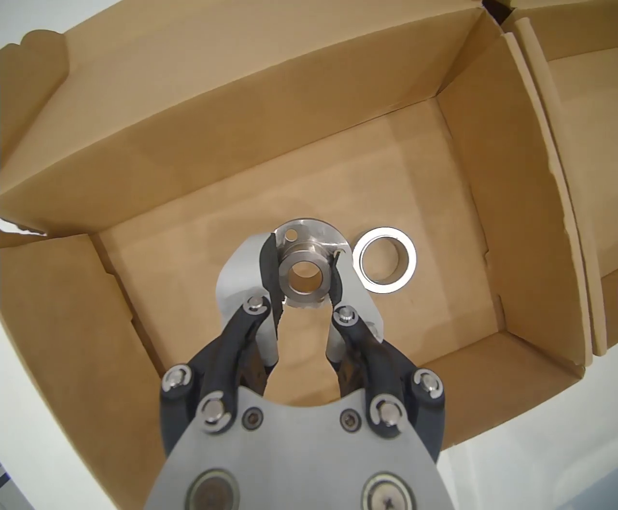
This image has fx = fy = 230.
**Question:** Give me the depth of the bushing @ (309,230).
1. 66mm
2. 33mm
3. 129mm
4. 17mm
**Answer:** 3

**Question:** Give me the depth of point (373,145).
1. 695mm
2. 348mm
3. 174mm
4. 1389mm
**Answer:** 3

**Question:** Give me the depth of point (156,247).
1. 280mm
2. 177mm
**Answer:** 2

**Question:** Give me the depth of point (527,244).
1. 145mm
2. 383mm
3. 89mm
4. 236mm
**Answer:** 1

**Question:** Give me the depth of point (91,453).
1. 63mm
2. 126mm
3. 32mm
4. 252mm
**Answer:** 2

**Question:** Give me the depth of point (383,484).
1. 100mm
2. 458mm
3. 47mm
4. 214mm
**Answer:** 3

